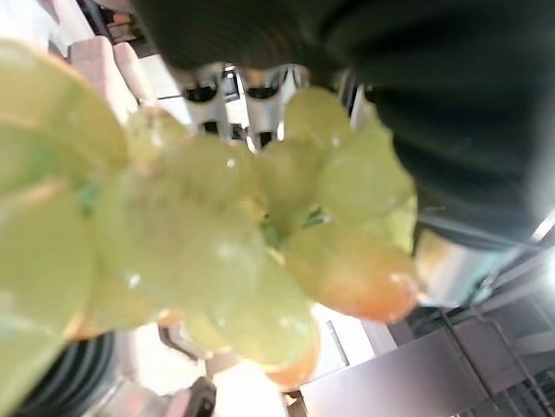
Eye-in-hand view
(1) Guess how far point (302,69) is from the lens. Report lengths in cm. Number only.
Solution: 8
(2) Guess how far point (214,303) is from the lens. Report lengths in cm. Number only.
Solution: 7
(3) Guess how far point (282,157) is from the lens. Report lengths in cm. Number only.
Solution: 9
(4) Guess how far point (290,163) is from the lens. Report lengths in cm. Number only.
Solution: 9
(5) Guess how far point (301,373) is from the lens. Report lengths in cm. Number only.
Solution: 9
(6) Guess how far point (401,311) is from the lens. Report lengths in cm. Number only.
Solution: 8
(7) Does point (529,227) fall at a range of less than 10 cm from the camera?
Solution: Yes.
